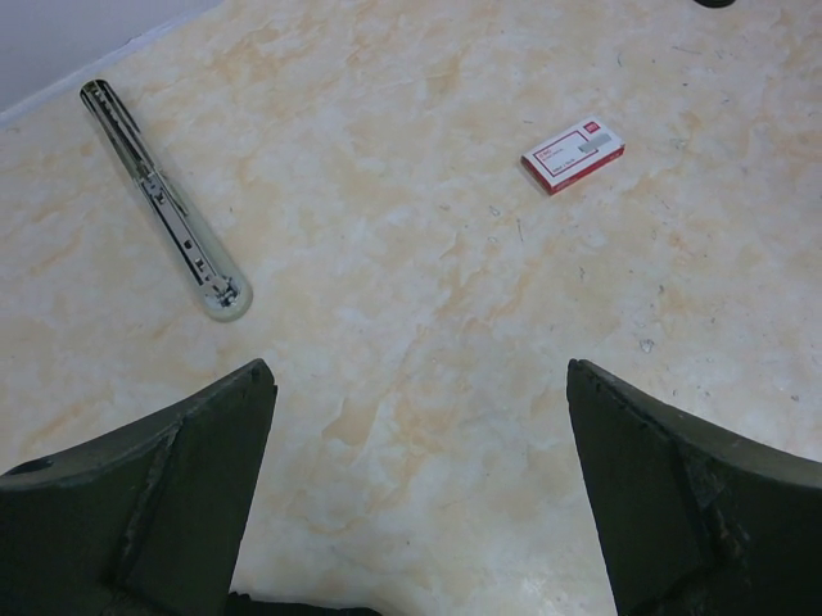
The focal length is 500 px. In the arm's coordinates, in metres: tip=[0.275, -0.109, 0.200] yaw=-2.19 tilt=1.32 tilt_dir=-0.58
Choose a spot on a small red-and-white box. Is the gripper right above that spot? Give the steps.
Small red-and-white box: at (572, 154)
Spot straight below the gripper: (470, 466)
Gap right in the picture: about 0.089 m
Gap up in the picture: about 0.225 m
Picture right, in the arm's axes = (cos(yaw), sin(yaw)) = (cos(-2.19), sin(-2.19)) = (-0.580, -0.814)
Picture up, in the arm's axes = (-sin(yaw), cos(yaw)) = (0.814, -0.580)
Move = gap right * picture right + gap up * picture up = 0.089 * (-0.580, -0.814) + 0.225 * (0.814, -0.580) = (0.132, -0.203) m
Target = tip + move = (0.275, -0.109) + (0.132, -0.203) = (0.407, -0.312) m
Length of the move = sqrt(0.132^2 + (-0.203)^2) = 0.242 m
Lined up (within 0.02 m)? 0.242 >= 0.02, so no
